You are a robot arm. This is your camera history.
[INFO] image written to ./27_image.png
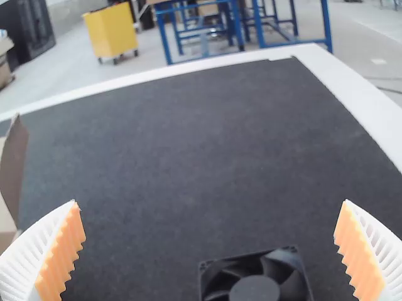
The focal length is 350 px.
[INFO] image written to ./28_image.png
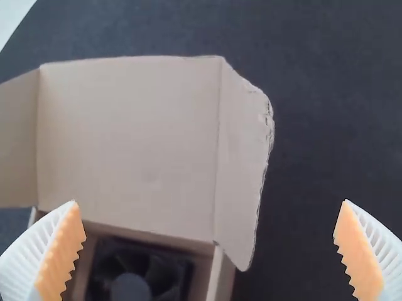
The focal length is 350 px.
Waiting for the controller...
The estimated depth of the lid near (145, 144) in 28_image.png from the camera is 24.4 centimeters.
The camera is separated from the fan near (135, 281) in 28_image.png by 28.7 centimeters.
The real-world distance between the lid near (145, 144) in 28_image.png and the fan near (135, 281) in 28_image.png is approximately 12.9 centimeters.
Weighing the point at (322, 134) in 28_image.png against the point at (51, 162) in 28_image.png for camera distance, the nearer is the point at (51, 162) in 28_image.png.
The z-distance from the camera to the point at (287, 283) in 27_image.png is 27.2 centimeters.
